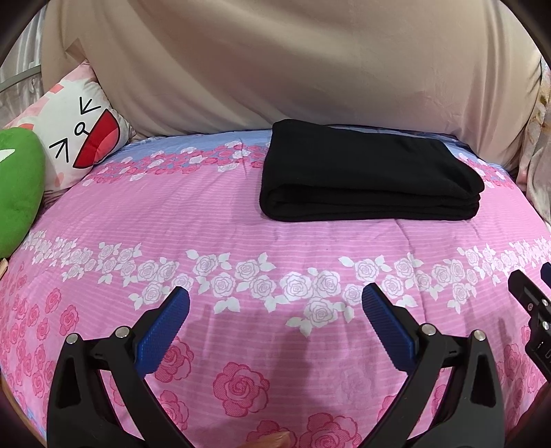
Measured from the camera, the spot at [359, 91] is 0.329 metres away.
From the viewpoint of this photo, the spot at [111, 169] is 0.400 metres away.
The distance from the spot at [111, 169] to the spot at [176, 169] is 0.238 metres.
In this photo, of the spot at [201, 297] and the spot at [121, 137], the more distant one is the spot at [121, 137].
In the comparison between the spot at [115, 226] and the spot at [319, 64], the closer to the camera is the spot at [115, 226].
The z-distance from the camera to the spot at [176, 169] is 0.350 metres.
